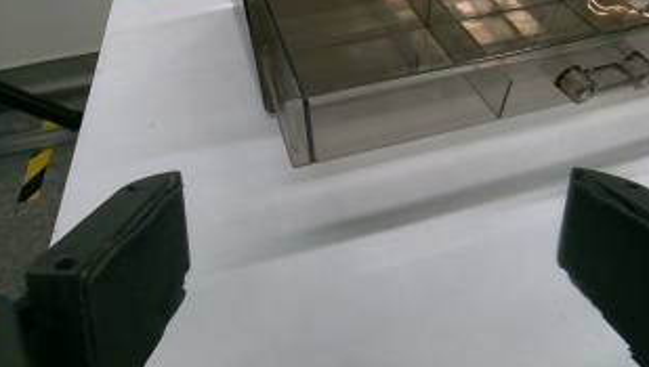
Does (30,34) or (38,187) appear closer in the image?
(38,187)

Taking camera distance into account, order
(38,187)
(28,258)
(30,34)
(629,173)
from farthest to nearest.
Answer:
1. (30,34)
2. (38,187)
3. (28,258)
4. (629,173)

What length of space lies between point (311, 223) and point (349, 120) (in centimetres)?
5.1

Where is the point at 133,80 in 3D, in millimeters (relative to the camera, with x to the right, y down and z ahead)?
(-111, -60, 262)

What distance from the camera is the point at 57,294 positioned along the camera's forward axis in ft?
0.205

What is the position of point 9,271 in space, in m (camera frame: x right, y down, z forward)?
(-0.623, 0.174, 0.902)

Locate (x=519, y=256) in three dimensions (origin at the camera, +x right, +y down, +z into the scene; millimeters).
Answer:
(71, 26, 165)

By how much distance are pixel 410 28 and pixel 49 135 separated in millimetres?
1241

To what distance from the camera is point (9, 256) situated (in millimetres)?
928

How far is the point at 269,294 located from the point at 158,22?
9.13 inches

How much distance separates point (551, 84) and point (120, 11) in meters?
0.296

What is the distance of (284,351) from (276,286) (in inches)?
0.95

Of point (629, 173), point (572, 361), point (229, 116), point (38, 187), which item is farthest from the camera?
point (38, 187)

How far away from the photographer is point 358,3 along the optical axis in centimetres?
20.2

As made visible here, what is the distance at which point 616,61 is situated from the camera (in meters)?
0.163

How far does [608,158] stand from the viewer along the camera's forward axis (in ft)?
0.640

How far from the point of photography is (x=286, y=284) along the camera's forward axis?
0.165 m

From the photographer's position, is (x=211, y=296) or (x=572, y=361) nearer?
(x=572, y=361)

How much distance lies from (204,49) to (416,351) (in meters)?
0.219

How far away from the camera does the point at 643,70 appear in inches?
6.30

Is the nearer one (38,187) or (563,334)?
(563,334)

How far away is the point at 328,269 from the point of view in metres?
0.168

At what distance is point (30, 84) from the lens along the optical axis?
130.0 centimetres
